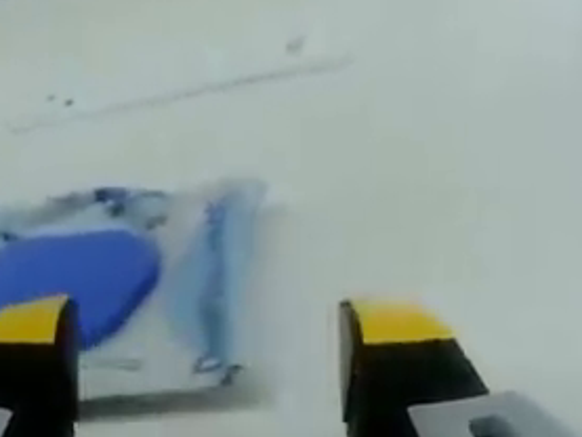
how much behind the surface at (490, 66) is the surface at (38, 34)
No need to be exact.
0.22 m.
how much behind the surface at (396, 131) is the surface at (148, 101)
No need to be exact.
0.07 m.
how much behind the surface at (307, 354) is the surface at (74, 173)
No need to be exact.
0.10 m.
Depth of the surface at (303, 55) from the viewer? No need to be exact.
0.31 m.
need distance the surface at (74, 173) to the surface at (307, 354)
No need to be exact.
0.20 m.
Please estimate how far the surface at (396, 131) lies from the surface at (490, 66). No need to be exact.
0.09 m.
